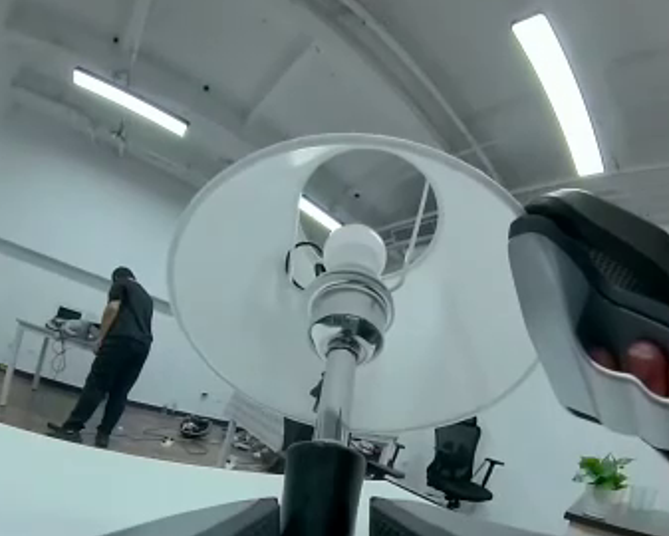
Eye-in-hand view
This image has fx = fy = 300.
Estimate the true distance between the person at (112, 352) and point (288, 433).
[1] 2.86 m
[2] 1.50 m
[2] 1.50 m
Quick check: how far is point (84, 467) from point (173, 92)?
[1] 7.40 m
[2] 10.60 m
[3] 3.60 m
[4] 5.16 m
[3] 3.60 m
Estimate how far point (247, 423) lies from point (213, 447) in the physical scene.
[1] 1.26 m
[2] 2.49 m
[1] 1.26 m
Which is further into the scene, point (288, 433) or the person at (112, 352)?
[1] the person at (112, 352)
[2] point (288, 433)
[1] the person at (112, 352)
